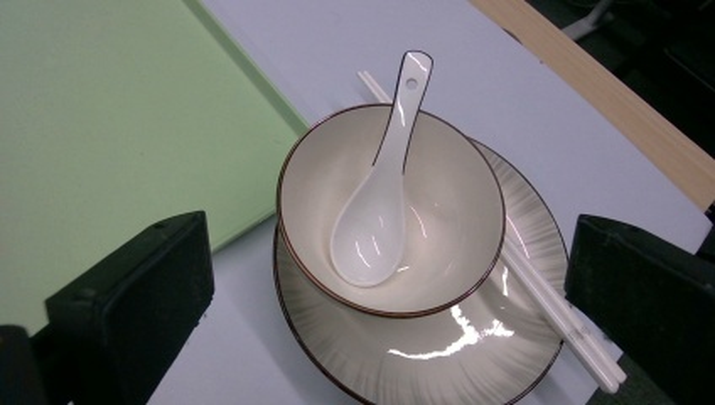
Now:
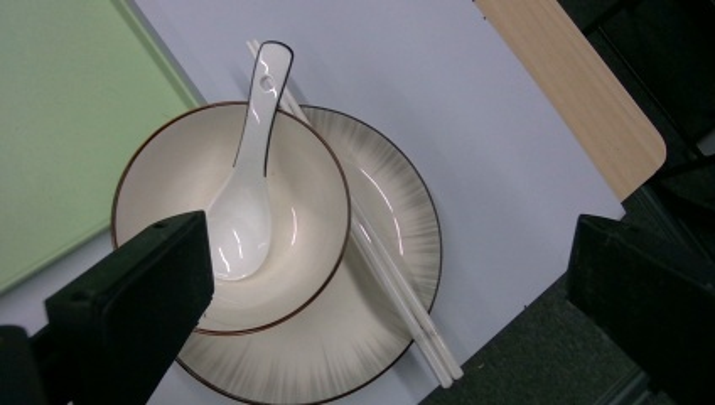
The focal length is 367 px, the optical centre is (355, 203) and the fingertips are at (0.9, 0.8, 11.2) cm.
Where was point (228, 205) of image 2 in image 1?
[365, 205]
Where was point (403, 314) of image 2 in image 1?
[549, 314]
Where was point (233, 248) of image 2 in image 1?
[368, 251]
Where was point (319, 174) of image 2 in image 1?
[459, 173]
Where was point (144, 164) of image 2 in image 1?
[294, 164]
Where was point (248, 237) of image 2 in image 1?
[384, 239]
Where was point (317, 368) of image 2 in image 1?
[461, 384]
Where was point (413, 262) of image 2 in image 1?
[539, 267]
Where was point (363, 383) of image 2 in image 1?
[520, 393]
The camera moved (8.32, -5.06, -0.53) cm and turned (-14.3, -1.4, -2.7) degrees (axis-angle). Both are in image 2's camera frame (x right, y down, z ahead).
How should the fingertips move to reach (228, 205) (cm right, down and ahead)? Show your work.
In image 1: (365, 205)
Lens distortion: small
With the camera's turn undone = (365, 205) rotated by (14.3, 1.4, 2.7) degrees = (377, 112)
Parallax in x = 377 - 228 = 149 px
Pixels from centre = 377 - 355 = 22 px
Depth = (focal length * move right - pixels from centre * move ahead) / parallax = (367 * 8.32 - 22 * (-0.53)) / 149 = (3053.44 - (-11.66)) / 149 = 3065.1 / 149 = 20.6 cm
Right of the camera = (x - centre x) * depth / focal length = (228 - 355) * 20.6 / 367 = -7.1 cm
Down from the camera = (y - centre y) * depth / focal length = (205 - 203) * 20.6 / 367 = 0.1 cm
Offset = (right, down, depth) - fingertips = (-7.1, 0.1, 20.6) - (0.9, 0.8, 11.2) = (-8.0, -0.7, 9.4) cm
Is that point where the fingertips would close? no
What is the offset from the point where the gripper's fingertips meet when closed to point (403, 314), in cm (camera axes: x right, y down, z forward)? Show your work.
In image 1: (549, 314)
Lens distortion: small
With the camera's turn undone = (549, 314) rotated by (14.3, 1.4, 2.7) degrees = (548, 229)
Parallax in x = 548 - 403 = 145 px
Pixels from centre = 548 - 355 = 193 px
Depth = (focal length * move right - pixels from centre * move ahead) / parallax = (367 * 8.32 - 193 * (-0.53)) / 145 = (3053.44 - (-102.29)) / 145 = 3155.73 / 145 = 21.8 cm
Right of the camera = (x - centre x) * depth / focal length = (403 - 355) * 21.8 / 367 = 2.9 cm
Down from the camera = (y - centre y) * depth / focal length = (314 - 203) * 21.8 / 367 = 6.6 cm
Offset = (right, down, depth) - fingertips = (2.9, 6.6, 21.8) - (0.9, 0.8, 11.2) = (2.0, 5.8, 10.6) cm
Is that point where the fingertips would close? no
